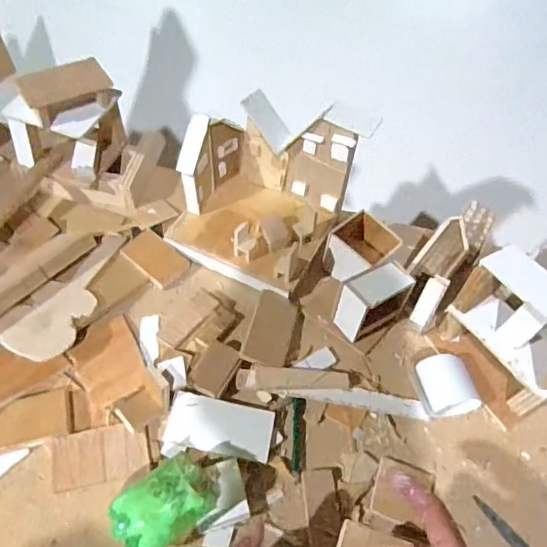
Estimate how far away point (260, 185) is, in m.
0.524
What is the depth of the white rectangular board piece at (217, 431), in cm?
49.0
